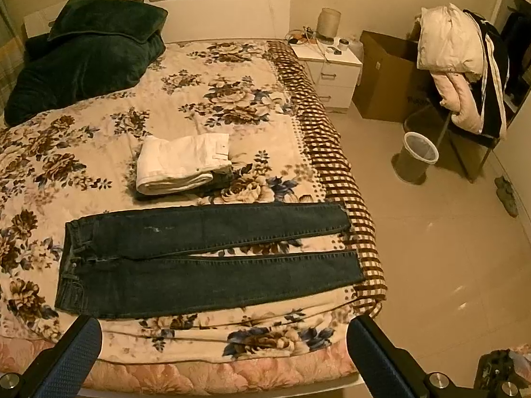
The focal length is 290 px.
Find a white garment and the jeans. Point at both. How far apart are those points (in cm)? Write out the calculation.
White garment: pixel (182, 163), depth ≈ 87.3 cm
Jeans: pixel (124, 265), depth ≈ 81.7 cm
Difference across the image ≈ 34.8 cm
Depth difference = 87.3 - 81.7 = 5.6 cm
Total distance = √(difference across the image² + depth difference²) = √(34.8² + 5.6²) = 35.2 cm
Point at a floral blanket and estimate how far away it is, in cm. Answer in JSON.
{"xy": [63, 166], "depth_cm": 104.0}
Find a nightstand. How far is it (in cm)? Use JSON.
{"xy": [333, 75], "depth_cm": 166.0}
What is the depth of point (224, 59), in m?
1.458
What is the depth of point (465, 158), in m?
1.737
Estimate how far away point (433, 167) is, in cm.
172.7
